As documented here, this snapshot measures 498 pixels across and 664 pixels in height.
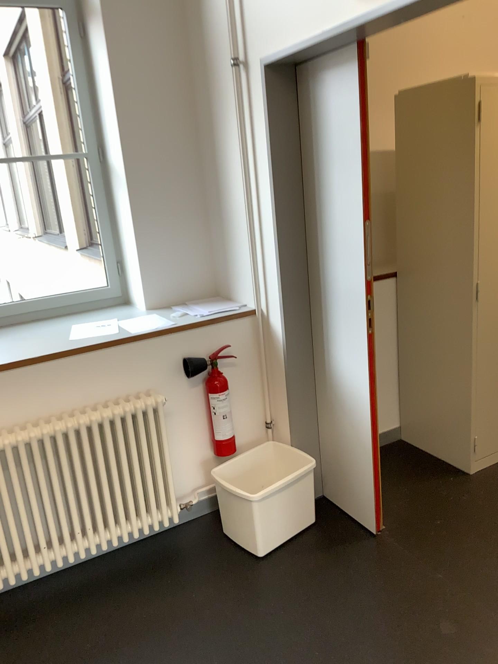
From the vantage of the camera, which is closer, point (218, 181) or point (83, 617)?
point (83, 617)

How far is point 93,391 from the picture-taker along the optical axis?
7.75ft

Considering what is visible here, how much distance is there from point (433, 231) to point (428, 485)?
1.26 meters

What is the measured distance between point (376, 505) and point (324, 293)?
94 centimetres

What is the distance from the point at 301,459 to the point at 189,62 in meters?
1.99

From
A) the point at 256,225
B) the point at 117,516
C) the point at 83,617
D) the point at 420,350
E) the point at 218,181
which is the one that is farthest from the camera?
the point at 420,350

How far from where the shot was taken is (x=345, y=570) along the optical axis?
2.23m

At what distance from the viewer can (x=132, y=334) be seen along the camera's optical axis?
241 cm

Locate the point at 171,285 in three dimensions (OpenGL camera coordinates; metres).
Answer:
(-0.41, 0.21, -2.94)

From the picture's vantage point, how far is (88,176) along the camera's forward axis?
2.92 meters

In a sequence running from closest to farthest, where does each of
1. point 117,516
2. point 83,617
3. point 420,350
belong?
point 83,617, point 117,516, point 420,350

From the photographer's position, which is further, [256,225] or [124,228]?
[124,228]

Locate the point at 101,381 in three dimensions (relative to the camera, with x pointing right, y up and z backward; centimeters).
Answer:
(-63, -24, -237)

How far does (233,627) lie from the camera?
6.58 ft

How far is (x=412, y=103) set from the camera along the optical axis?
2.67 metres

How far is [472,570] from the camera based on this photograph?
2168mm

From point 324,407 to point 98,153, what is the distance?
5.66ft

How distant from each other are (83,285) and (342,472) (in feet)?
5.48

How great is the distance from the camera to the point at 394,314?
310 cm

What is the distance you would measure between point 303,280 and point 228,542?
121cm

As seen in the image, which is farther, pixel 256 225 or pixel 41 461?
pixel 256 225

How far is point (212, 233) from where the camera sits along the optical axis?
2.89m

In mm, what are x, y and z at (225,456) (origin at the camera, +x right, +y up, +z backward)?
(-105, -624, -2629)
